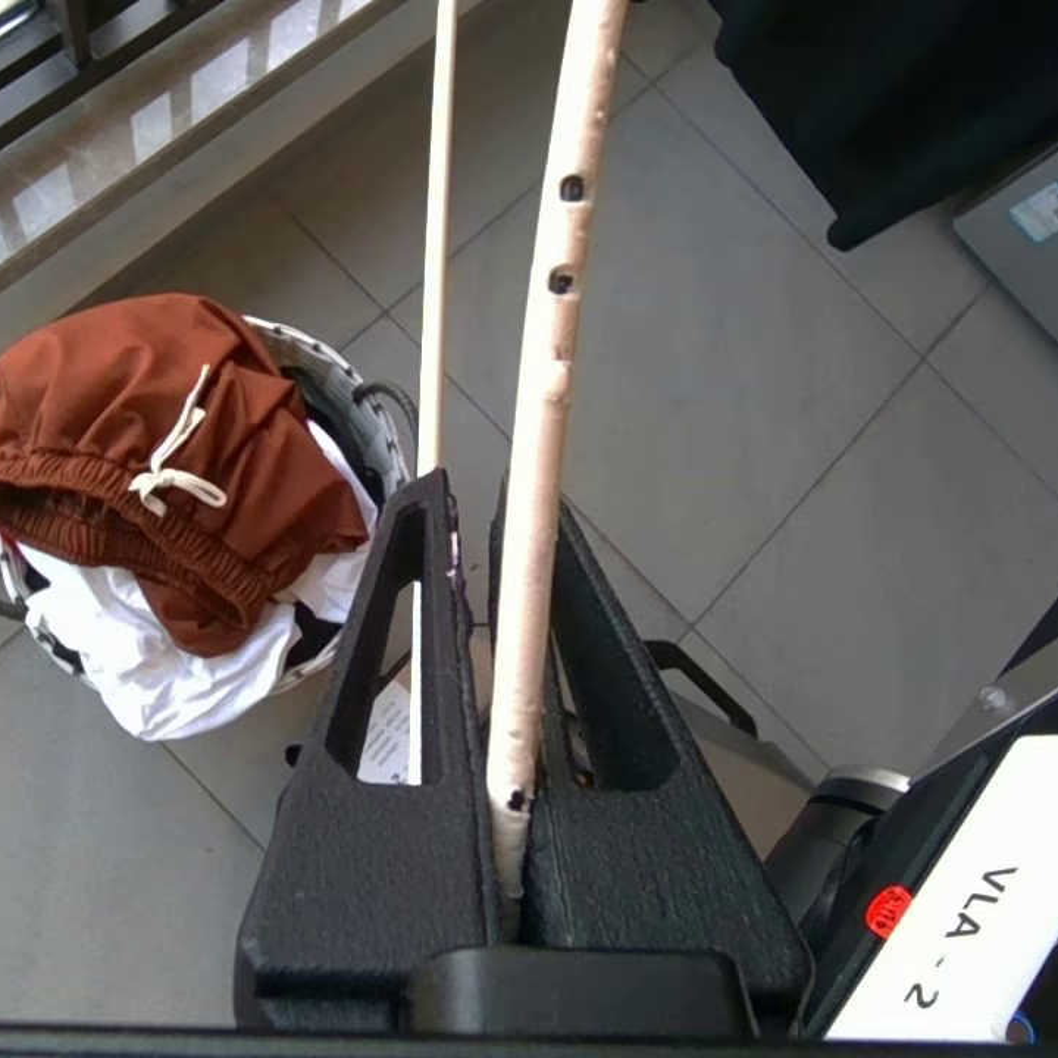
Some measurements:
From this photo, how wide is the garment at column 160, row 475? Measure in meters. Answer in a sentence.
The garment at column 160, row 475 measures 0.291 meters across.
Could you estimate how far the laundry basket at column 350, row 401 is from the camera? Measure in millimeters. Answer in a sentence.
The laundry basket at column 350, row 401 has a depth from the camera of 942 millimeters.
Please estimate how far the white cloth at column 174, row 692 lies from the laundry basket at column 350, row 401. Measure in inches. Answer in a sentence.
The distance separating the white cloth at column 174, row 692 and the laundry basket at column 350, row 401 is roughly 12.8 inches.
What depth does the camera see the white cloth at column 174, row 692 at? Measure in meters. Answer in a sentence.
The camera sees the white cloth at column 174, row 692 at a depth of 0.823 meters.
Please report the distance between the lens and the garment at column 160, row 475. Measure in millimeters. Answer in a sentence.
The camera is separated from the garment at column 160, row 475 by 747 millimeters.
